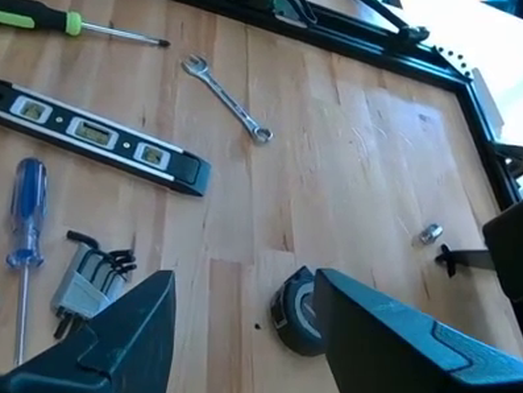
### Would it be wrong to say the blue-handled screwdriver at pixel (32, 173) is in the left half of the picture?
No.

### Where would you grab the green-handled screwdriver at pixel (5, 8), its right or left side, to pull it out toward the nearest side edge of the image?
Left.

